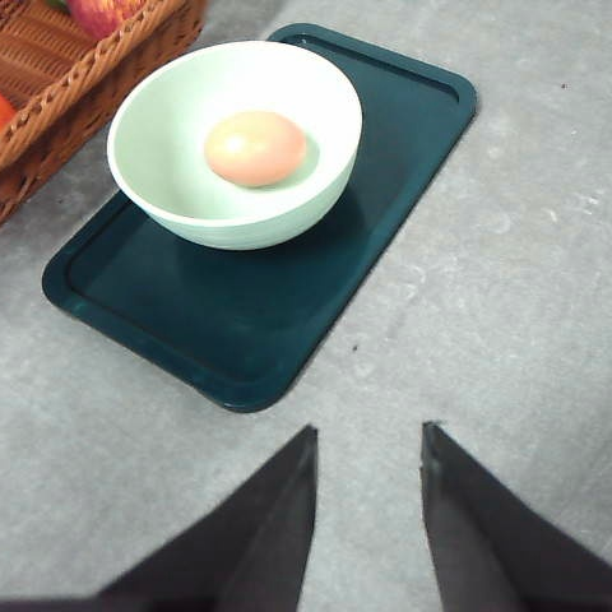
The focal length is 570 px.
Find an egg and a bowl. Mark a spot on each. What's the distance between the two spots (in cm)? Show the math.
Egg: at (253, 147), depth ~ 33.2 cm
Bowl: at (166, 117), depth ~ 33.8 cm
Difference across the image ~ 5.5 cm
Depth difference = 33.8 - 33.2 = 0.6 cm
Distance = sqrt(difference across the image**2 + depth difference**2) = sqrt(5.5**2 + 0.6**2) = 5.5 cm
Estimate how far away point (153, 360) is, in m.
0.30
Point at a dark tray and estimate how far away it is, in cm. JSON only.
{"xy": [233, 321], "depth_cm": 31.6}
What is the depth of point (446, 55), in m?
0.42
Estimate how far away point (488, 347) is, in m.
0.31
